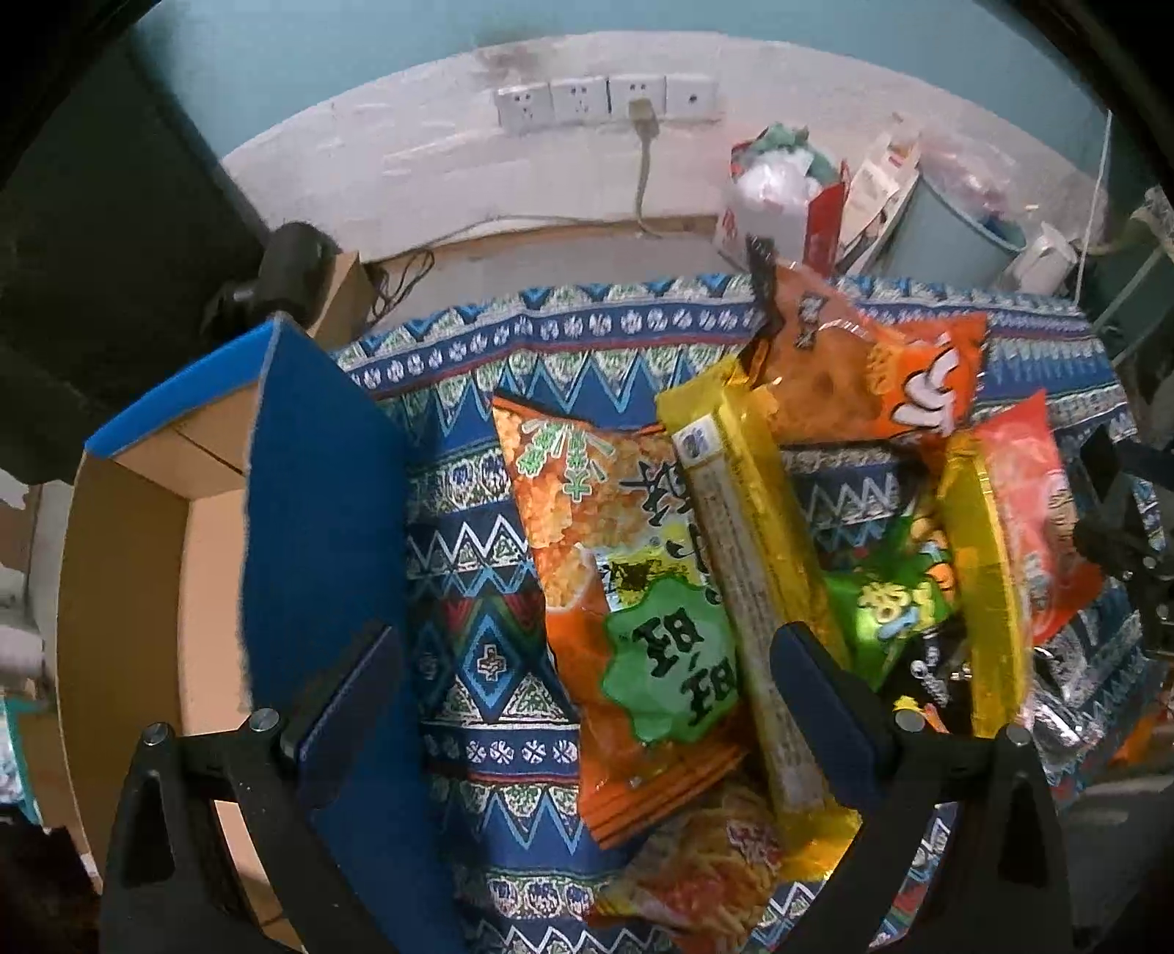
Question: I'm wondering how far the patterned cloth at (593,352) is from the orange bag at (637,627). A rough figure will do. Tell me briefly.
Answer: ~15 cm

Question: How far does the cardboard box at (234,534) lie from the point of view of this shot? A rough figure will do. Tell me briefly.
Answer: The camera is 24 cm from the cardboard box at (234,534).

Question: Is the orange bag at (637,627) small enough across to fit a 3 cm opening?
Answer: No.

